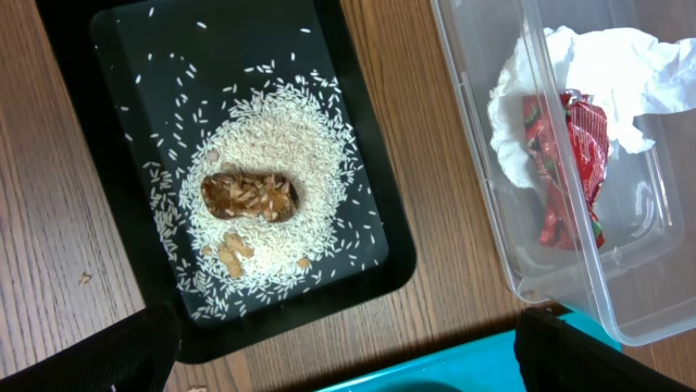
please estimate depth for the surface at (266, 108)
About 27.6 centimeters
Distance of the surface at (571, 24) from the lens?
About 32.1 centimeters
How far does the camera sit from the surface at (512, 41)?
About 25.5 centimeters
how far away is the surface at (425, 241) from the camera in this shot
About 30.5 centimeters
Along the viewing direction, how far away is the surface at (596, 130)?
About 26.4 centimeters
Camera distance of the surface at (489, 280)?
About 31.7 centimeters
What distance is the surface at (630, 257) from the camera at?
About 33.0 centimeters
